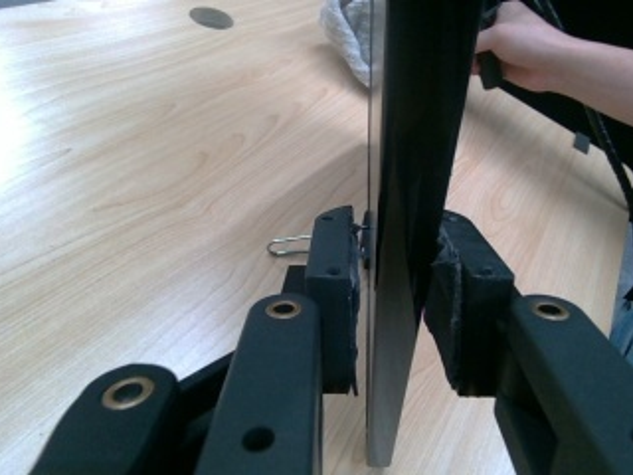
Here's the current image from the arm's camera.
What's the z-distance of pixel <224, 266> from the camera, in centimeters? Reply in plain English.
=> The distance between the lens and pixel <224, 266> is 28.8 centimeters.
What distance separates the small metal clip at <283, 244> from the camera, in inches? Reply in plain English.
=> The camera sees the small metal clip at <283, 244> at a depth of 12.3 inches.
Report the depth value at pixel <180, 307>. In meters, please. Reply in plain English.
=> Relative to the camera, pixel <180, 307> sits at a depth of 0.262 meters.
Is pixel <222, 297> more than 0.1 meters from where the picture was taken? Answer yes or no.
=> Yes.
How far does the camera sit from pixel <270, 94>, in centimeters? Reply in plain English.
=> The estimated depth of pixel <270, 94> from the camera is 42.9 centimeters.
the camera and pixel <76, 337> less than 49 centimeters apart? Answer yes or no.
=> Yes.
